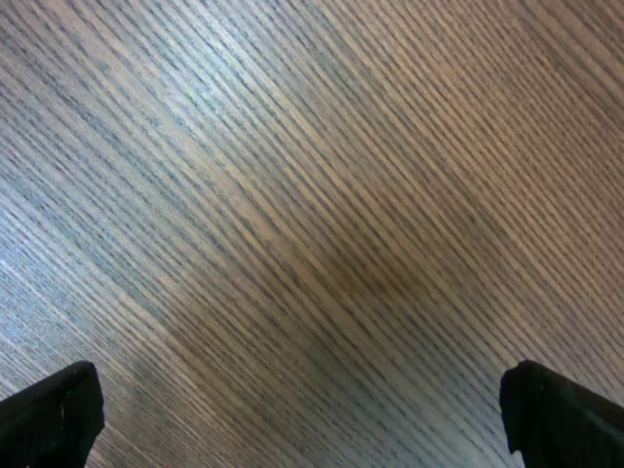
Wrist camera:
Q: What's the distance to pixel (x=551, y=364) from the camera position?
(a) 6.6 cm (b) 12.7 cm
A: b
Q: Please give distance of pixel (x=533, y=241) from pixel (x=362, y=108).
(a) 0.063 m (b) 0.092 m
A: a
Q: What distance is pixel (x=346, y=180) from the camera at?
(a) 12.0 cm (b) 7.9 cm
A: a
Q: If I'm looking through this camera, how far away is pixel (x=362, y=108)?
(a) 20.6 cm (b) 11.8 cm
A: b
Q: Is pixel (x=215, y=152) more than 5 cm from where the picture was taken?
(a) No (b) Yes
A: b
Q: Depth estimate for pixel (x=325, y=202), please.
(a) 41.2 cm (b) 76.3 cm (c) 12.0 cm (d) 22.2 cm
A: c
